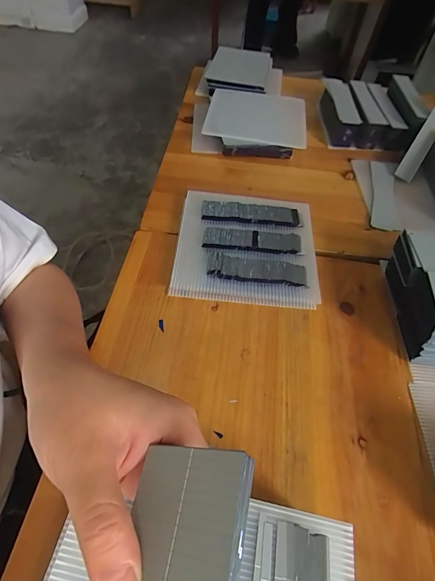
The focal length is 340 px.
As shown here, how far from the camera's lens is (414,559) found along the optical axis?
0.805 ft

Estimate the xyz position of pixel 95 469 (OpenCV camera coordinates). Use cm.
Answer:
(-5.1, 7.5, 14.4)

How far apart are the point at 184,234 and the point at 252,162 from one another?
0.200 meters

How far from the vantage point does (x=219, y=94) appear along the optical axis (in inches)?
24.62

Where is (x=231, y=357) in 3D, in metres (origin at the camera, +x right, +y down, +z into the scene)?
(0.013, 0.064, 0.328)

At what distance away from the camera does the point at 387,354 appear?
0.342 metres

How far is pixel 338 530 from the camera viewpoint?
201mm

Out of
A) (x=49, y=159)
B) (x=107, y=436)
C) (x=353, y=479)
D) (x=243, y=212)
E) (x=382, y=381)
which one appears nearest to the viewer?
(x=107, y=436)

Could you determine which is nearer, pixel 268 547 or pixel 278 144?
pixel 268 547

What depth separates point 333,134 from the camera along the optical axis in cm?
66.2

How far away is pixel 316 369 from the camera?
1.073 feet

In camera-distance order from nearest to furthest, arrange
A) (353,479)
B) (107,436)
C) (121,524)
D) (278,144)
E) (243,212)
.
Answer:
(121,524), (107,436), (353,479), (243,212), (278,144)

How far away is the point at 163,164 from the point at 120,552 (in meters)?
0.485

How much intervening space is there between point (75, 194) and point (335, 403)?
1.735 metres

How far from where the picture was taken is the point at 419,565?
0.243 meters

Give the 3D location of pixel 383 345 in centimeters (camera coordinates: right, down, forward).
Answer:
(16.7, 5.6, 34.7)

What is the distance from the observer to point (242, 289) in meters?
0.364

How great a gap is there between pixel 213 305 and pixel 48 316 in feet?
0.531

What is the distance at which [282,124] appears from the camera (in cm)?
58.8

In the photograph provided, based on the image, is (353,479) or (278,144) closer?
(353,479)

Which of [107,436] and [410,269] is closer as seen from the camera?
[107,436]

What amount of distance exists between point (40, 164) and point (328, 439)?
2008 mm

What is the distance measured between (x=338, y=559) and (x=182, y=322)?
222 mm
